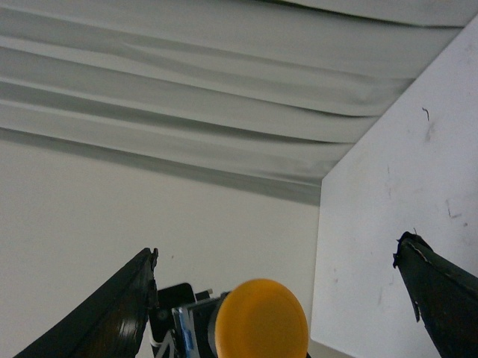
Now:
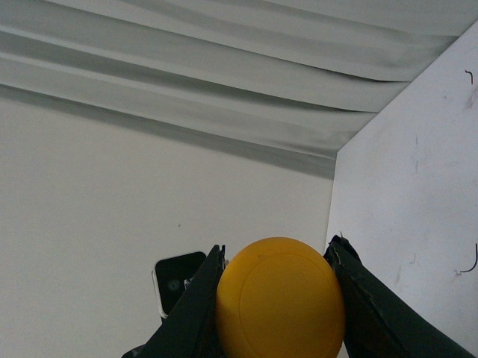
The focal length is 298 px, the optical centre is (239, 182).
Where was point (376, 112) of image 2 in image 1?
[353, 143]
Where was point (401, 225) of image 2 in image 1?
[380, 248]
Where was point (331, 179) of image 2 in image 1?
[318, 205]
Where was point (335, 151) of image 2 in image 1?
[320, 178]
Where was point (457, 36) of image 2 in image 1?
[414, 78]
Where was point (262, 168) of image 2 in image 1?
[251, 197]
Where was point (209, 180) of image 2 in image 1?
[200, 211]
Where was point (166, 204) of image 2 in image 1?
[160, 236]
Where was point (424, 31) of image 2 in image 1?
[385, 75]
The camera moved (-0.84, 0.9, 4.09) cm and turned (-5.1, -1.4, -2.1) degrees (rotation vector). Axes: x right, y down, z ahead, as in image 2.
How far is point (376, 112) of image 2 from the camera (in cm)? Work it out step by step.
In image 1: (353, 143)
Lens distortion: small
With the camera's turn undone = (353, 143) rotated by (5.1, 1.4, 2.1) degrees = (365, 120)
Shift in x = 365 - 376 = -11 px
Pixels from centre = 365 - 239 = 126 px
Depth = (focal length * move right - pixels from centre * move ahead) / shift = (298 * (-0.84) - 126 * 4.09) / (-11) = (-250.32 - 515.34) / (-11) = -765.66 / (-11) = 69.6 cm
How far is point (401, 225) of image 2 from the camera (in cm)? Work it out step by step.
In image 1: (380, 248)
Lens distortion: small
With the camera's turn undone = (380, 248) rotated by (5.1, 1.4, 2.1) degrees = (385, 226)
Shift in x = 385 - 401 = -16 px
Pixels from centre = 385 - 239 = 146 px
Depth = (focal length * move right - pixels from centre * move ahead) / shift = (298 * (-0.84) - 146 * 4.09) / (-16) = (-250.32 - 597.14) / (-16) = -847.46 / (-16) = 53.0 cm
